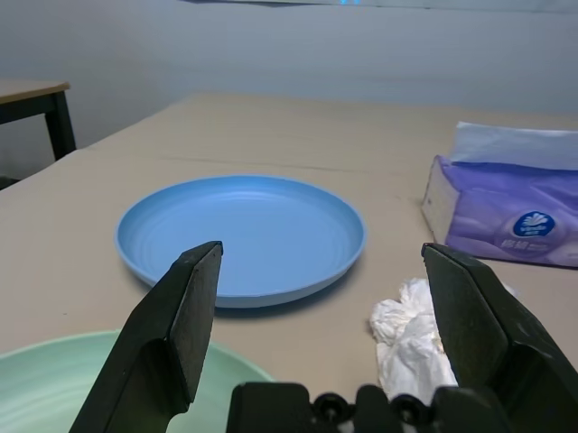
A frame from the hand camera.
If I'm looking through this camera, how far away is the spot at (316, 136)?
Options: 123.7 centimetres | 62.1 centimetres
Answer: 62.1 centimetres
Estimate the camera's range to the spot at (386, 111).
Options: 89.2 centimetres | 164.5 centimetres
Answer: 89.2 centimetres
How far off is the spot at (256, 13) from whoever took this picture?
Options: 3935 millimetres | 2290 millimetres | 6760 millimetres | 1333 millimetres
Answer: 1333 millimetres
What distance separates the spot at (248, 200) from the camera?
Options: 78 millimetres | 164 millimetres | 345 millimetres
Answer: 345 millimetres
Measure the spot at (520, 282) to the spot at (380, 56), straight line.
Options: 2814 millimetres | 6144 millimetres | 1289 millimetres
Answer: 1289 millimetres
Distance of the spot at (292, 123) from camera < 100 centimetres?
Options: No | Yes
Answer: Yes
